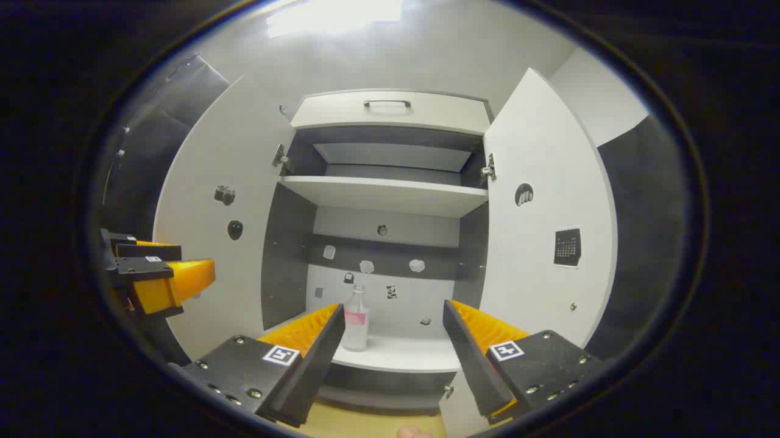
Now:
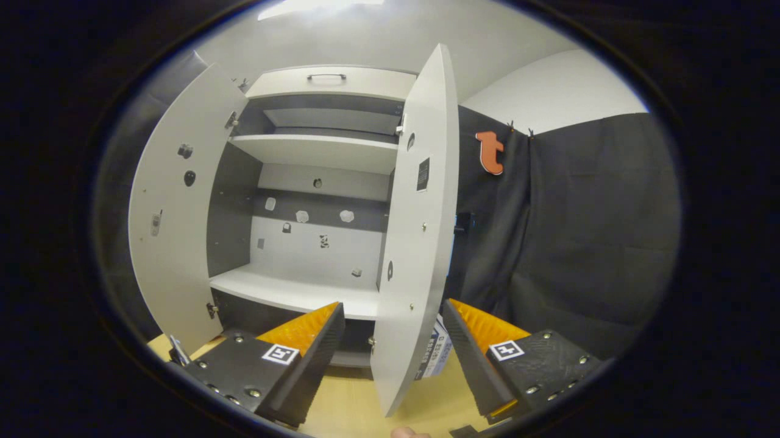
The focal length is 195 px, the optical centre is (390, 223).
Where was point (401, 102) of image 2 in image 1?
[478, 136]
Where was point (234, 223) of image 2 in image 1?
[288, 272]
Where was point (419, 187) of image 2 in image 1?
[560, 261]
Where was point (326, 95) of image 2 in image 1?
[389, 126]
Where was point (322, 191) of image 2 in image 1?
[387, 239]
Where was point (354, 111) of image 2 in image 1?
[423, 146]
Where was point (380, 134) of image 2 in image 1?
[449, 172]
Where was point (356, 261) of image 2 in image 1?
[425, 311]
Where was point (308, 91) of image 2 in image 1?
[367, 121]
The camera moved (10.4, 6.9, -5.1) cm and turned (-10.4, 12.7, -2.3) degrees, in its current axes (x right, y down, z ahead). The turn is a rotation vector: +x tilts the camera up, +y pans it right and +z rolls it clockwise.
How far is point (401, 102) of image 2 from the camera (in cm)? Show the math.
In image 1: (478, 136)
Lens distortion: too large to triangulate
Depth ≈ 43.1 cm
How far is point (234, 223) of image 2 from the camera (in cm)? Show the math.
In image 1: (288, 272)
Lens distortion: too large to triangulate
Depth ≈ 49.2 cm
